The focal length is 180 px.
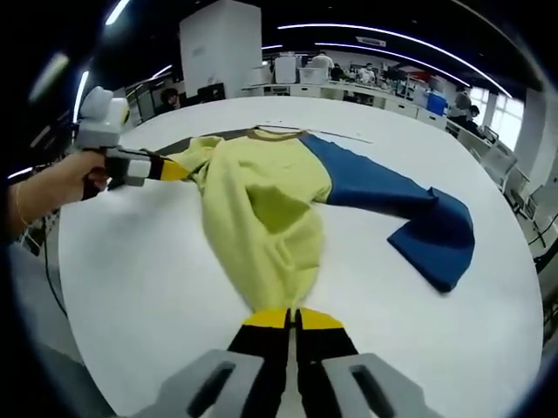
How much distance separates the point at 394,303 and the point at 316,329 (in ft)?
0.26

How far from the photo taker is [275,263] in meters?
0.13

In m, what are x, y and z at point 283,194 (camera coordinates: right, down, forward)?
(-0.004, -0.025, 0.163)

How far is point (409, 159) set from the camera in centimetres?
29.6

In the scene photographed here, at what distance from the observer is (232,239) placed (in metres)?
0.15

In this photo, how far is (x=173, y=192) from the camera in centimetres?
22.7

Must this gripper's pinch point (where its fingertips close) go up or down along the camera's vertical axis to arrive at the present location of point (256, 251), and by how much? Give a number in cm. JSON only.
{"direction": "up", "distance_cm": 3.3}

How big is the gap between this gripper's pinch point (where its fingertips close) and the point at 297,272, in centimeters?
2.0

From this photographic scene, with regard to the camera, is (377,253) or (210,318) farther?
(377,253)

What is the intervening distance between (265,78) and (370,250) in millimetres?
2622

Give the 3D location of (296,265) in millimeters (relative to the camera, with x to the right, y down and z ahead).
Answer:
(5, 33, 137)

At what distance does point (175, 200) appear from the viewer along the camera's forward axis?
0.700ft

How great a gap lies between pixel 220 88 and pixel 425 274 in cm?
279.8

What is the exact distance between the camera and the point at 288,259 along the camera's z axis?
0.14m

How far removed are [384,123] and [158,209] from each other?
661 millimetres

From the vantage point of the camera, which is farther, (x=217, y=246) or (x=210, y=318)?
(x=217, y=246)

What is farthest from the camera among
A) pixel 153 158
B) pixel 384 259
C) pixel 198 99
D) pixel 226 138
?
pixel 198 99

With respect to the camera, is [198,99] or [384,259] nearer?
[384,259]

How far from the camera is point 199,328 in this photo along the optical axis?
0.352ft

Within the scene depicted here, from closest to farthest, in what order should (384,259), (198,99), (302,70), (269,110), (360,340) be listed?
(360,340) → (384,259) → (269,110) → (302,70) → (198,99)

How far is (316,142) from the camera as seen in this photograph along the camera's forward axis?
31.8cm

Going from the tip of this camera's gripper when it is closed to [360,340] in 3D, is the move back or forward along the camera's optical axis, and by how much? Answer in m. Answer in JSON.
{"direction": "back", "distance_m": 0.026}

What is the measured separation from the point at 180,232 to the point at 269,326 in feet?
0.48

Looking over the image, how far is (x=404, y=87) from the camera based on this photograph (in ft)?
10.55

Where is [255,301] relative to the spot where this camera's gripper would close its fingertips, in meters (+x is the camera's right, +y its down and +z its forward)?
(-0.034, 0.000, -0.009)

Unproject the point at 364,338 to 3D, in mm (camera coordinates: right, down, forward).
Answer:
(52, 81, 102)

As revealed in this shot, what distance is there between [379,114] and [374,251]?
710 mm
